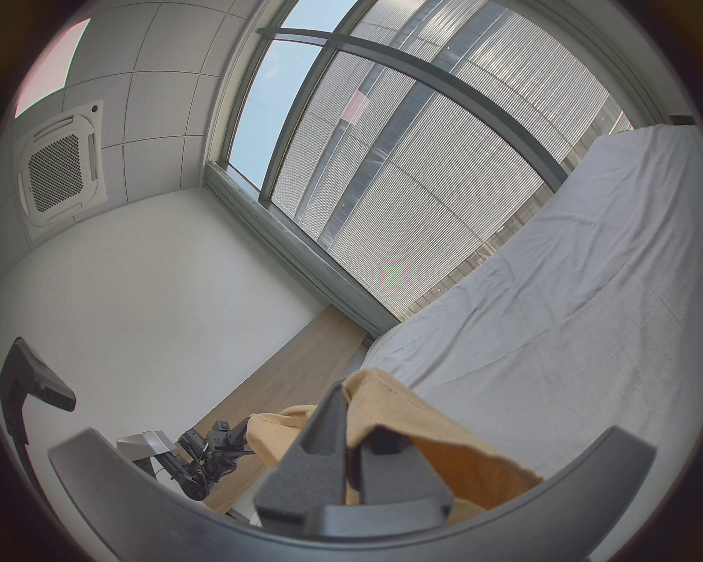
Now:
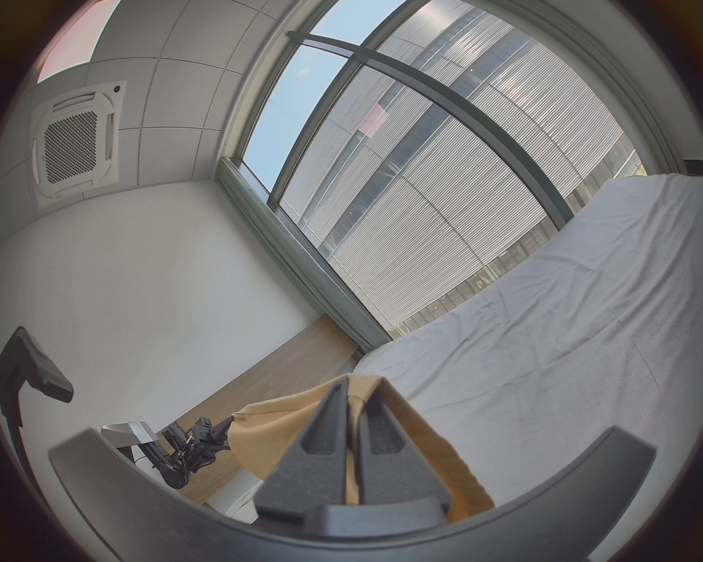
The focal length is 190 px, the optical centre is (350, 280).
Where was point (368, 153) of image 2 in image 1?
[354, 142]
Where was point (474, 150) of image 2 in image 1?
[462, 124]
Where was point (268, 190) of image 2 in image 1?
[258, 188]
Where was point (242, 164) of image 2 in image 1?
[228, 166]
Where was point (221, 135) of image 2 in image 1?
[204, 140]
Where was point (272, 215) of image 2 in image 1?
[266, 212]
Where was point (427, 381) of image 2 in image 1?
[442, 355]
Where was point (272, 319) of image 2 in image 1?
[277, 315]
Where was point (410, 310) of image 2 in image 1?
[415, 289]
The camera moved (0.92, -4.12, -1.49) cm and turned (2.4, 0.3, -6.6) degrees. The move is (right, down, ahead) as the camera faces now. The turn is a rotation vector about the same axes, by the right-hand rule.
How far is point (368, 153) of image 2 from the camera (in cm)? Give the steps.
Same point in image 1: (354, 142)
Lens distortion: too large to triangulate
Depth: about 115.1 cm
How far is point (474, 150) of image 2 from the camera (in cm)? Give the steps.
Same point in image 1: (462, 124)
Lens distortion: too large to triangulate
Depth: about 81.9 cm
